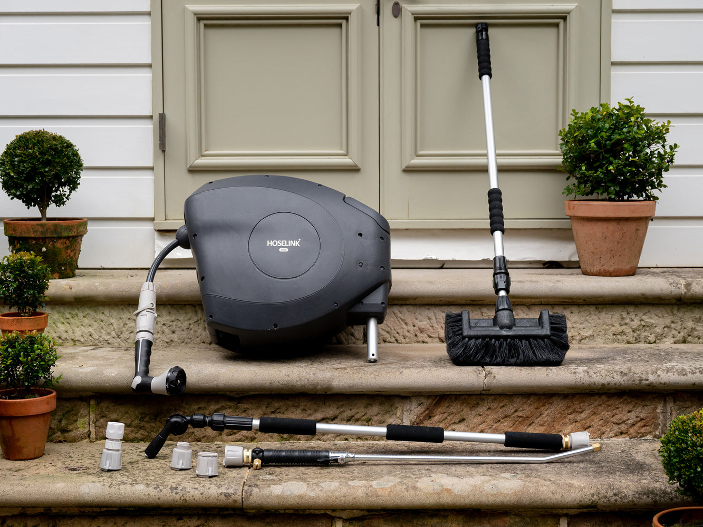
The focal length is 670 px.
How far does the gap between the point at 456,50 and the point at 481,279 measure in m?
0.96

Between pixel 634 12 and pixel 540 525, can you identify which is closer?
pixel 540 525

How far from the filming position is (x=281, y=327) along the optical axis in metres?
1.88

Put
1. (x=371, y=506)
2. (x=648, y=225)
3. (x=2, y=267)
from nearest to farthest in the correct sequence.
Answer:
(x=371, y=506), (x=2, y=267), (x=648, y=225)

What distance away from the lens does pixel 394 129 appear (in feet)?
8.66

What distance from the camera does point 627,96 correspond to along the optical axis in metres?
2.67

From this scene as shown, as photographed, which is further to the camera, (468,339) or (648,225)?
(648,225)

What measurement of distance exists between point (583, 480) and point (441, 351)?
66 centimetres

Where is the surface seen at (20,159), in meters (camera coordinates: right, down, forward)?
(-1.13, -0.35, 2.27)

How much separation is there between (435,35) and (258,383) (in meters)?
1.59

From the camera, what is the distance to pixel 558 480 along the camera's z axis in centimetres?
155

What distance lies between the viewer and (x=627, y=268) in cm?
238

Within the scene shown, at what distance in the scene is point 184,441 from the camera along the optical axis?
176 cm

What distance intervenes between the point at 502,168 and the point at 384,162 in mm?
463

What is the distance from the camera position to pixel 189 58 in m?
2.59

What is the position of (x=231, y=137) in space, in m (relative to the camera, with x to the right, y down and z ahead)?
(-0.48, -0.50, 2.65)

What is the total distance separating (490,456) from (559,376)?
0.31 meters

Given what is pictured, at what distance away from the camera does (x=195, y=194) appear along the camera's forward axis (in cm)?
200

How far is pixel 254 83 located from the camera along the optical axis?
103 inches

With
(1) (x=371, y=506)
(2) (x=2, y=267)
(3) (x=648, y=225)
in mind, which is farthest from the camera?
(3) (x=648, y=225)

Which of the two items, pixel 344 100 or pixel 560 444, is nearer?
pixel 560 444

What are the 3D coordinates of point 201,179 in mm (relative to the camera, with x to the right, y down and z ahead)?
(-592, -329, 2636)

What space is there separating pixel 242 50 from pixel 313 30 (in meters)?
0.29
